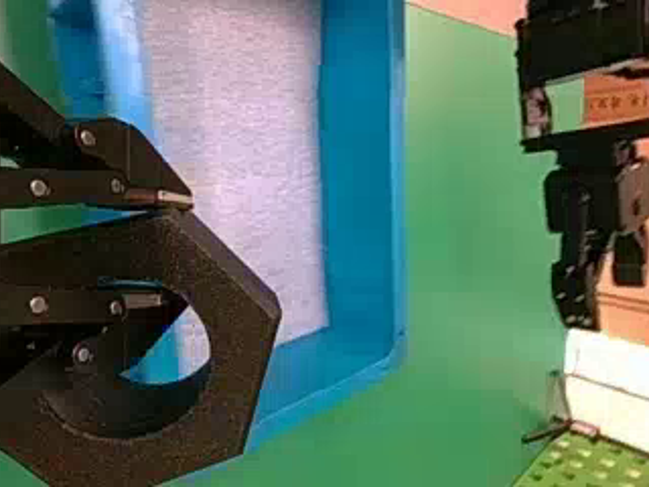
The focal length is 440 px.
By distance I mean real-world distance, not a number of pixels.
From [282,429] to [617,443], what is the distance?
1008 mm

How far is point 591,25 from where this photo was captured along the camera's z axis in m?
0.28

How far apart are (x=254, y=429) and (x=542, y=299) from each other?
2.453 ft

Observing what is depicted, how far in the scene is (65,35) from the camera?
0.978 feet

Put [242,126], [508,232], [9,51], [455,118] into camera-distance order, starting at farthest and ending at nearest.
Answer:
[508,232] > [455,118] > [242,126] > [9,51]

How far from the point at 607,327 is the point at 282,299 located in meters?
2.32

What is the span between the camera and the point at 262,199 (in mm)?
409

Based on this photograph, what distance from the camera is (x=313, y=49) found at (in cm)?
41.5

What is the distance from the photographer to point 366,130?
0.40 metres

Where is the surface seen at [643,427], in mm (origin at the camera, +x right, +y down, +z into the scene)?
(955, 551, 1206)

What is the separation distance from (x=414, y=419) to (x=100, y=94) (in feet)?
1.82

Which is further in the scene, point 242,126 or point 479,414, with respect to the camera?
point 479,414

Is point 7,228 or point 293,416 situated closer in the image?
point 7,228

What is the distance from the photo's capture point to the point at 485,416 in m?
0.77

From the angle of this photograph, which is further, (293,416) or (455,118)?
(455,118)

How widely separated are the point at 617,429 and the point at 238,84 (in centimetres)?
143.3

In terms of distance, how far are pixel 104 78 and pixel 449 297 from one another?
0.54m

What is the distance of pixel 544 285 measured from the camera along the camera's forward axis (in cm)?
87.5

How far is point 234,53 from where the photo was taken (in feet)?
1.21

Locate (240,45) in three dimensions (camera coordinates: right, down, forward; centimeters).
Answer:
(-6.8, -16.3, 36.9)

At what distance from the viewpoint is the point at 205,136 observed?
0.36 meters

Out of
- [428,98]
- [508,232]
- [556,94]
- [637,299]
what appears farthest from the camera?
[637,299]

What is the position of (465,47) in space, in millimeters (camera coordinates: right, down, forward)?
(198, -275, 598)
